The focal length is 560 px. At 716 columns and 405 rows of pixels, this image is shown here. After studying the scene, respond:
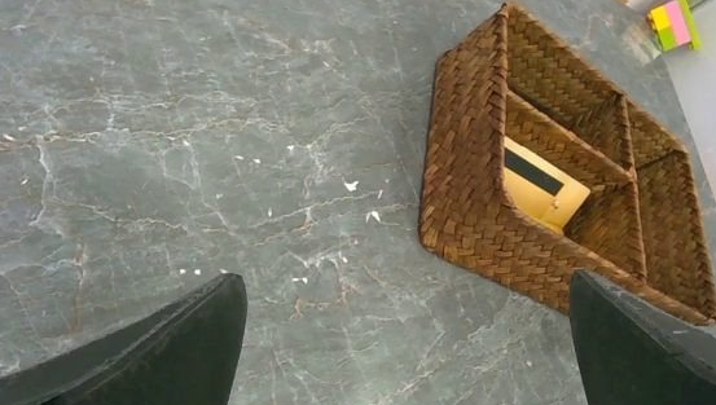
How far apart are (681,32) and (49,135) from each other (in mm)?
830

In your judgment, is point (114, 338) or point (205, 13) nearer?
point (114, 338)

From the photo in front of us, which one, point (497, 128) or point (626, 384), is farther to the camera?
point (497, 128)

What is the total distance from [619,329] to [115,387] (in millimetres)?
90

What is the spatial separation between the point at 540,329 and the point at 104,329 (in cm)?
30.2

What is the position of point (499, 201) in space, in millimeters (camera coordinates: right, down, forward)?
(84, -1, 327)

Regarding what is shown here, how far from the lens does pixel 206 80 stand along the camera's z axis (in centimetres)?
33.7

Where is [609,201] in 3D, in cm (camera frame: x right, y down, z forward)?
(20.6, -0.1, 44.0)

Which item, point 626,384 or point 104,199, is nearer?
point 626,384

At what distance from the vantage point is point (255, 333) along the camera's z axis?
295mm

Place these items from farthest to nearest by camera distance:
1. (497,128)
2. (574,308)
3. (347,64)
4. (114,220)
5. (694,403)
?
(347,64), (497,128), (114,220), (574,308), (694,403)

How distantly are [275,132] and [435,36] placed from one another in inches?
8.03

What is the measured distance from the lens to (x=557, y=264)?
1.222ft

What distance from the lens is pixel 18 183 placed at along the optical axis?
0.262m

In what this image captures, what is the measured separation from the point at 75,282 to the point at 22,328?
2.7 centimetres

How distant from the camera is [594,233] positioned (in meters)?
0.438

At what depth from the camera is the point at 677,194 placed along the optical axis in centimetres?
50.3

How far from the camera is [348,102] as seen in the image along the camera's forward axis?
1.296 feet

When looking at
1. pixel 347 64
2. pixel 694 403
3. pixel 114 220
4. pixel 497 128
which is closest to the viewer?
pixel 694 403

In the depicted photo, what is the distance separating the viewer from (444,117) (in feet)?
1.354

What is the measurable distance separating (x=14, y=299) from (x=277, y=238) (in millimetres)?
126

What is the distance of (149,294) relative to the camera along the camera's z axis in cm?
27.4

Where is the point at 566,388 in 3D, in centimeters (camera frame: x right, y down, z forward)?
(15.9, 14.2, 40.9)
